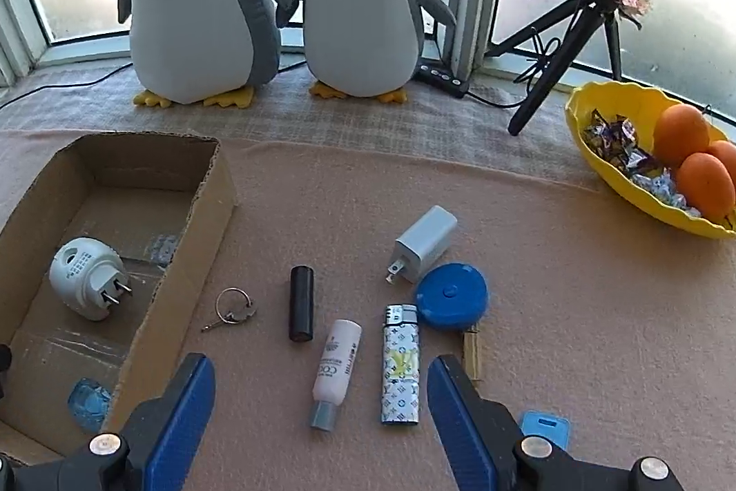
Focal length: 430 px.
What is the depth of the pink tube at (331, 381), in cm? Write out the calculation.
Real size ≈ 7.1 cm
Edges: (318, 430), (348, 320)
Size in pixels = √((348 - 318)² + (430 - 320)²) = 114 px
Distance from the camera = focal length × real size / size in pixels = 430 × 7.1 / 114 = 26.8 cm
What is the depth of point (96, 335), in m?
0.285
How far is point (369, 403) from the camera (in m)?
0.256
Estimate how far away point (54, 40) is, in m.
0.570
